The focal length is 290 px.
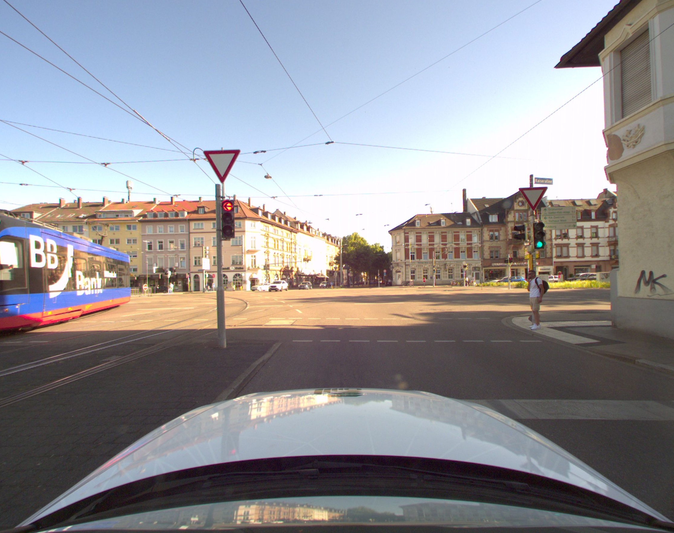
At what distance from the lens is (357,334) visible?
25.4ft

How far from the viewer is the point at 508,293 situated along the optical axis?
23.3m

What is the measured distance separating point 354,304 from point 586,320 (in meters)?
9.79

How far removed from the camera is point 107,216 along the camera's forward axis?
58893 mm

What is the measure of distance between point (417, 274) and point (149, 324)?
5267 centimetres

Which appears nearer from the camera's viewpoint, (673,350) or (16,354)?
(673,350)

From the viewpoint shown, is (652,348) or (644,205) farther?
(644,205)

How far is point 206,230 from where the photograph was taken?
191 feet

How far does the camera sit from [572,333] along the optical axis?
7.42m

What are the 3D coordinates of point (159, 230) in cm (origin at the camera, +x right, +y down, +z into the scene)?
(-3578, -705, 5861)

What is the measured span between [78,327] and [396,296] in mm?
17687

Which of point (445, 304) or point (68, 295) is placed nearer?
point (68, 295)

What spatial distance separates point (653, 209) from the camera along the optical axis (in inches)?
269

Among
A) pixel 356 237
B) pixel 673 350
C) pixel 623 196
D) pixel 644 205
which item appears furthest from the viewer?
pixel 356 237

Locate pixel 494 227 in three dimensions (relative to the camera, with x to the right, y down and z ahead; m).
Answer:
(31.02, -7.40, 57.92)

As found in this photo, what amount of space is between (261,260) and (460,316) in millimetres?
52602

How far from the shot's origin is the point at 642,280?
7.04 m

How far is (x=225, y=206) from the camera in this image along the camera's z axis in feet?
20.7

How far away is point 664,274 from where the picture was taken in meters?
6.57

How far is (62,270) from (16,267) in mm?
2079

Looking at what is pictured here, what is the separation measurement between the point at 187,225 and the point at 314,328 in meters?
58.6

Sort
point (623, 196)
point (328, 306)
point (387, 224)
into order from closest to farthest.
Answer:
point (623, 196) → point (328, 306) → point (387, 224)

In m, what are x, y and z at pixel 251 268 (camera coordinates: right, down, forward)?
(-16.85, 0.46, 57.19)
